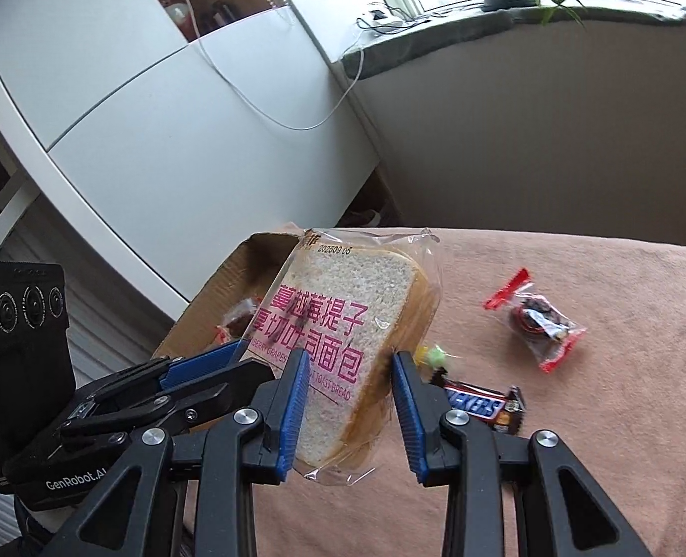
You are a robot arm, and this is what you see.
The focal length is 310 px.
From the viewpoint of this photo, the spot at pixel [604, 208] is 530 millimeters away.
From the viewpoint of this photo, the spot at pixel [567, 184] is 558 millimeters away.
From the viewpoint of this photo, the spot at pixel [465, 210] is 801 millimeters away.
From the viewpoint of this photo, the spot at pixel [377, 70] is 595 millimeters away.
From the viewpoint of this photo, the spot at pixel [162, 383] is 143 millimeters away.
From the viewpoint of this photo, the spot at pixel [220, 223] is 497 millimeters away.
The camera is separated from the spot at pixel [309, 525] by 190 millimeters.
